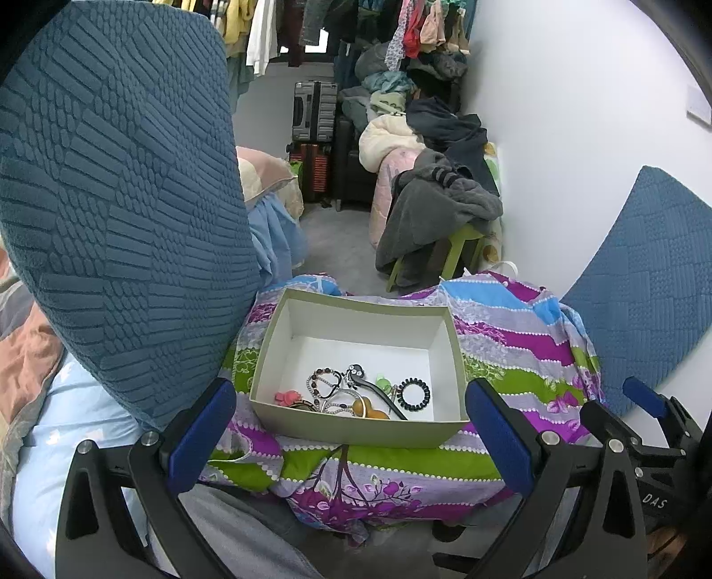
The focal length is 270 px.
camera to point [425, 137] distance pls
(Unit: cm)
approx. 106.4 cm
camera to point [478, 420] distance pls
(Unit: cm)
approx. 9.4 cm
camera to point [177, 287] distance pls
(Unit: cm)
approx. 25.6 cm
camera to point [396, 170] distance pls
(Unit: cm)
approx. 111.6 cm
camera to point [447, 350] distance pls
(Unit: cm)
approx. 37.4 cm
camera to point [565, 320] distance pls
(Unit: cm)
approx. 49.9 cm
